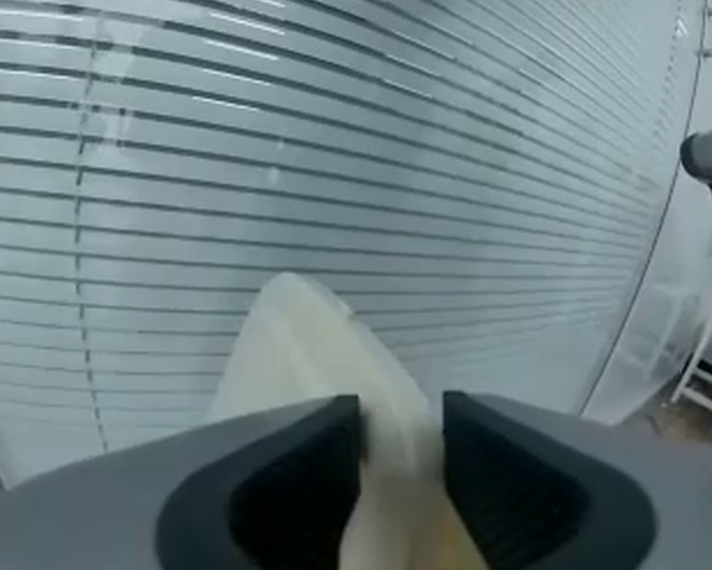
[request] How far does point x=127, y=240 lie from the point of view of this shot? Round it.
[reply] Close to 19 cm.
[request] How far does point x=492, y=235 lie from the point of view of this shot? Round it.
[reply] Close to 31 cm.
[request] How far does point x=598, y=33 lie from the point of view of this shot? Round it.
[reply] Close to 26 cm.
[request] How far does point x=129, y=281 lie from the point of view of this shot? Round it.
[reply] Close to 20 cm.
